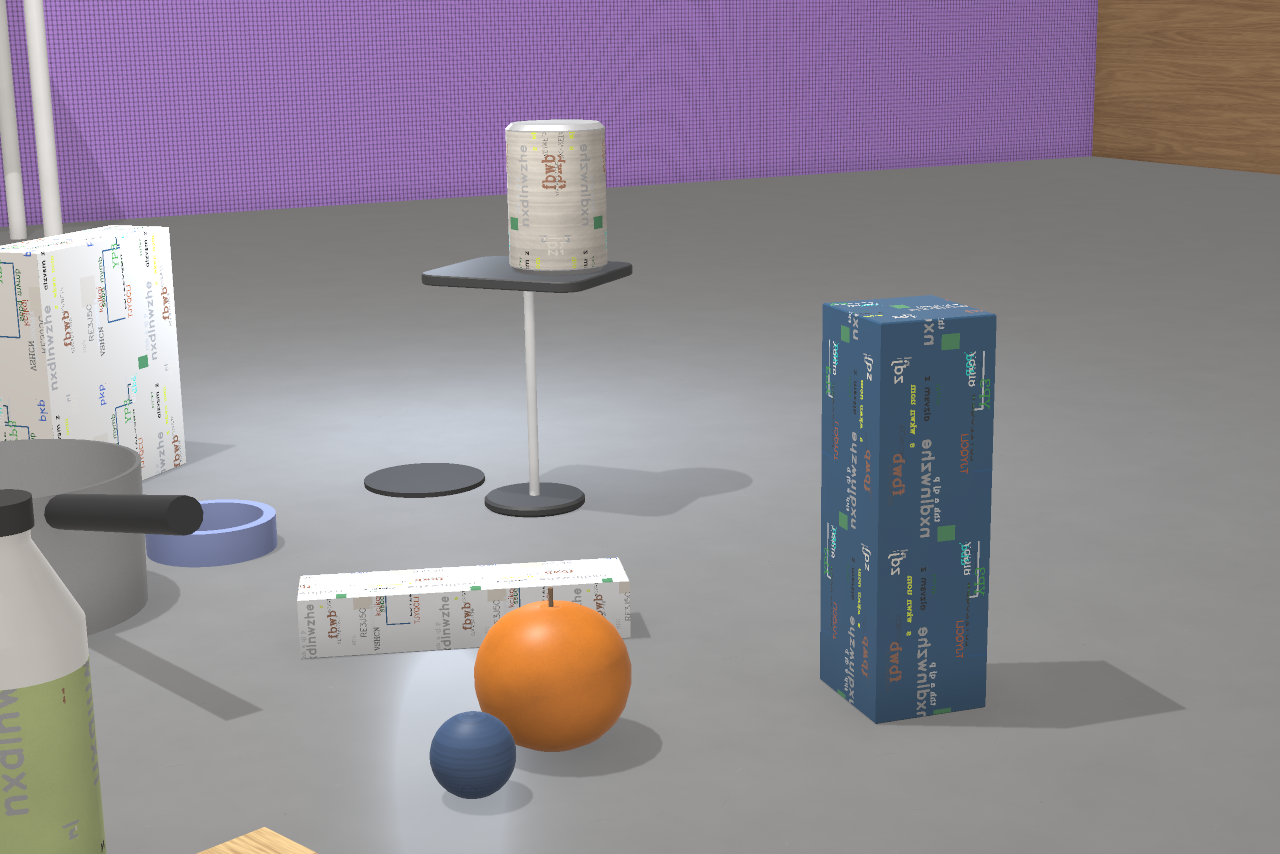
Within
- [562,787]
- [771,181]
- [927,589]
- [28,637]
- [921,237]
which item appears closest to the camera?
[28,637]

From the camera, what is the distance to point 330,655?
1103 mm

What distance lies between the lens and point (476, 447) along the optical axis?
1624 mm

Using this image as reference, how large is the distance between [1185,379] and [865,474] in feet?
3.259

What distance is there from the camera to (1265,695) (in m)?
1.021

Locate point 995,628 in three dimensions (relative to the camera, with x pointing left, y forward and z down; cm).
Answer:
(-22.1, 113.6, 12.5)

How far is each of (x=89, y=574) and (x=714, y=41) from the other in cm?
299.3

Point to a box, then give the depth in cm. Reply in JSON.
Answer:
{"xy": [906, 504], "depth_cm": 96.6}

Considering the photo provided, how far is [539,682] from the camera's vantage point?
0.921 meters

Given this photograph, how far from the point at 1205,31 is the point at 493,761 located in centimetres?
362.3

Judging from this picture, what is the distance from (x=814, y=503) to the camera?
1425 mm

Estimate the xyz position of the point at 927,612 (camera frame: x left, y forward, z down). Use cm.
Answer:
(-15.5, 98.4, 10.0)

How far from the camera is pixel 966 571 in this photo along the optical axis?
3.238ft

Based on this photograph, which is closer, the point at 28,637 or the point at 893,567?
the point at 28,637

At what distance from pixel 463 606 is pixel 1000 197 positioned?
2.664 meters

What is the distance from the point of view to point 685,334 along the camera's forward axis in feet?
7.085

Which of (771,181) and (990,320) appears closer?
(990,320)

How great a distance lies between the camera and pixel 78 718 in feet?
2.565
